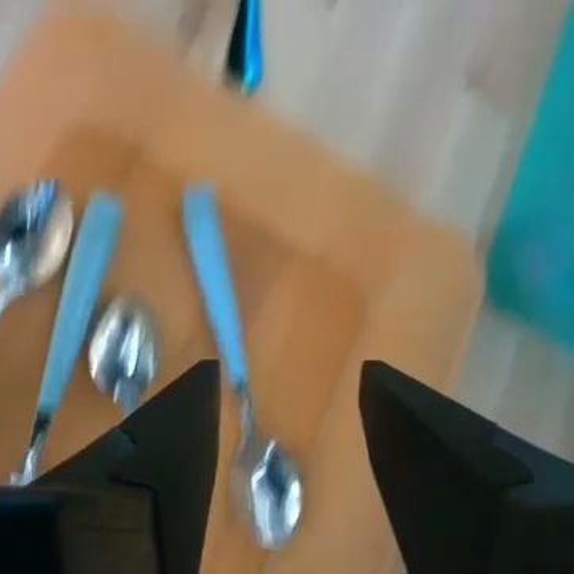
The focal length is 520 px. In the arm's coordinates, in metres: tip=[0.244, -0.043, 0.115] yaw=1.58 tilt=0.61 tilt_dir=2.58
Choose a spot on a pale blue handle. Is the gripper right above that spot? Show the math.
Pale blue handle: at (206, 246)
Spot straight below the gripper: (168, 376)
Gap right in the image ≈ 0.015 m
Gap up in the image ≈ 0.058 m
Image right, in the arm's axes = (cos(yaw), sin(yaw)) = (cos(1.58), sin(1.58)) = (-0.009, 1.000)
Image up, in the arm's axes = (-sin(yaw), cos(yaw)) = (-1.000, -0.009)
Move = gap right × image right + gap up × image up = 0.015 × (-0.009, 1.000) + 0.058 × (-1.000, -0.009) = (-0.058, 0.014) m
Target = tip + move = (0.244, -0.043) + (-0.058, 0.014) = (0.186, -0.029) m
Distance to move = √((-0.058)² + 0.014²) = 0.060 m
Lined up (within 0.02 m)? 0.060 ≥ 0.02, so no
